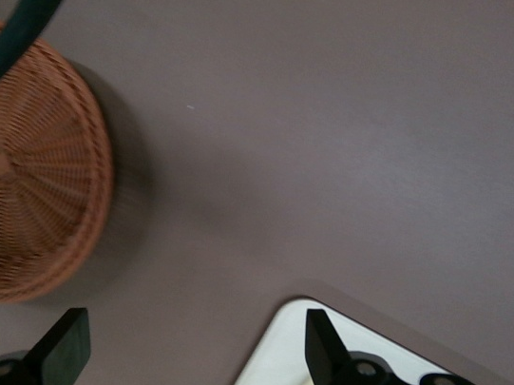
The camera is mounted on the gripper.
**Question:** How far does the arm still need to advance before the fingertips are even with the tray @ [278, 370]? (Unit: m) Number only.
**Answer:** 0.227

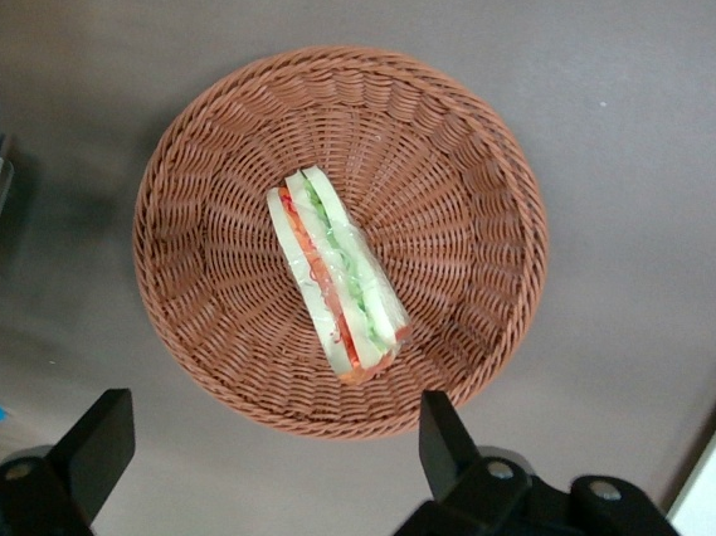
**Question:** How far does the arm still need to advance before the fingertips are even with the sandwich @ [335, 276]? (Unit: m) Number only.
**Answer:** 0.148

